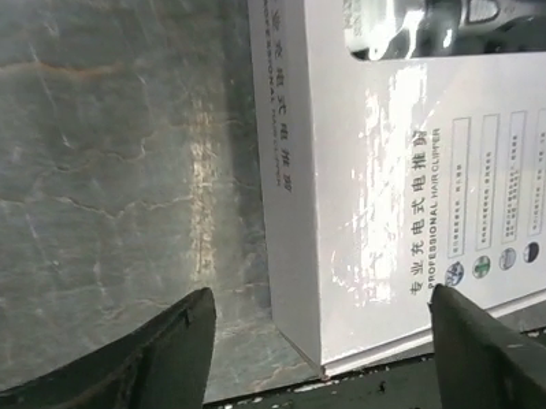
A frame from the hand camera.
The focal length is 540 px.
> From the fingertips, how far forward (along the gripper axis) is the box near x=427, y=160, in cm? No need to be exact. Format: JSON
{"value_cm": 11}
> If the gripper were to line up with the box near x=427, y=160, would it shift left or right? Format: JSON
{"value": "right"}
